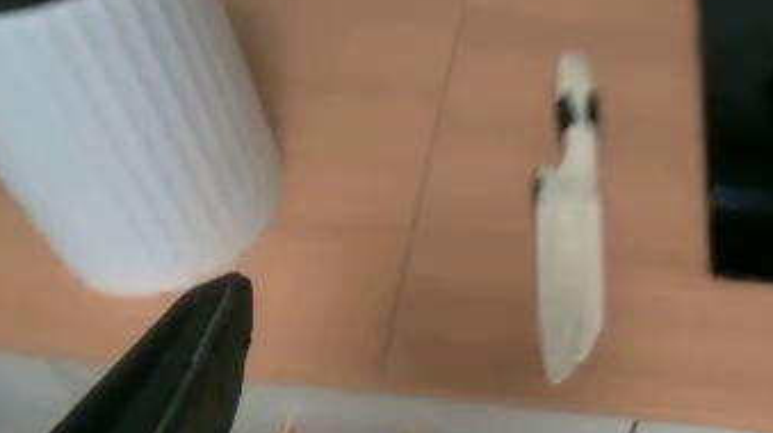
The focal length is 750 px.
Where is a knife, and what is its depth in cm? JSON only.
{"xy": [571, 251], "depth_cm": 47.3}
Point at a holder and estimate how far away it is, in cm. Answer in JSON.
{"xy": [101, 103], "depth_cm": 34.2}
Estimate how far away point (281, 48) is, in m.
0.59
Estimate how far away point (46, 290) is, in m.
0.48
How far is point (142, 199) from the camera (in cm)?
39.4
